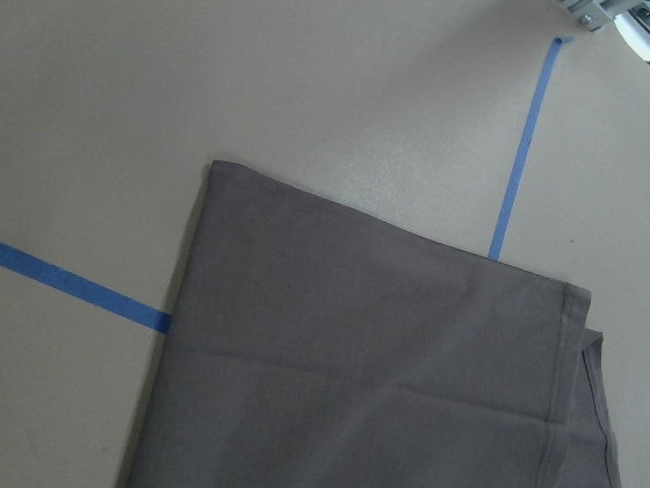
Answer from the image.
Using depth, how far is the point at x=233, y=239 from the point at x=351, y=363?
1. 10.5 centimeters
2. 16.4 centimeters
1.

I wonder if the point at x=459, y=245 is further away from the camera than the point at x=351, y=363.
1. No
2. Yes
2.

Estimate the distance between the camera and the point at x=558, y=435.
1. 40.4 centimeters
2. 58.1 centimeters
1.

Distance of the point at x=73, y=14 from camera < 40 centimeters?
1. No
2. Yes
2.

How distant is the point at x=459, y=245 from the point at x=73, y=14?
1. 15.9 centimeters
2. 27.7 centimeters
2.

